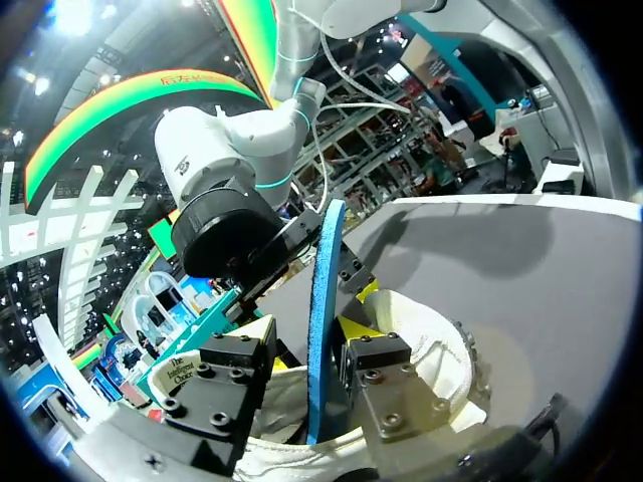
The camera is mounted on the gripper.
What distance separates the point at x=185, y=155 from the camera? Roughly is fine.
It's roughly 7 inches from the lens.
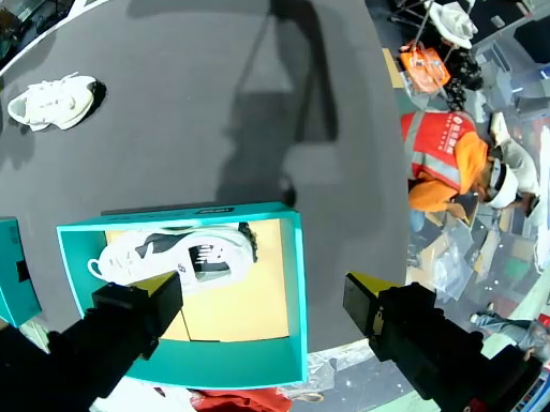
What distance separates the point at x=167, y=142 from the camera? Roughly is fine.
It's roughly 15 inches from the lens.
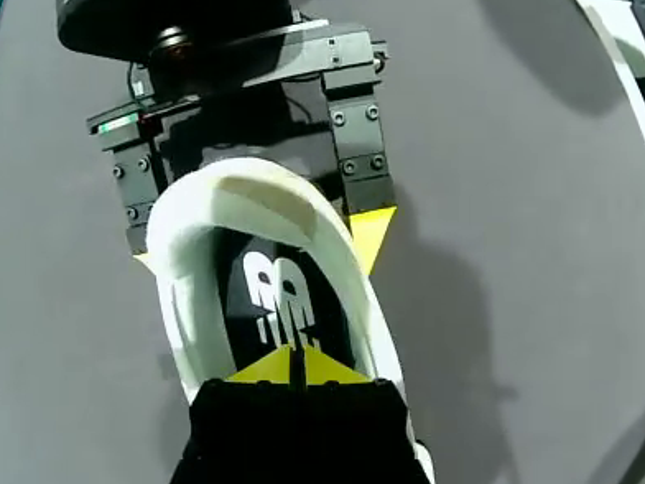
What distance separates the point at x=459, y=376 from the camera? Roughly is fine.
It's roughly 8 inches from the lens.
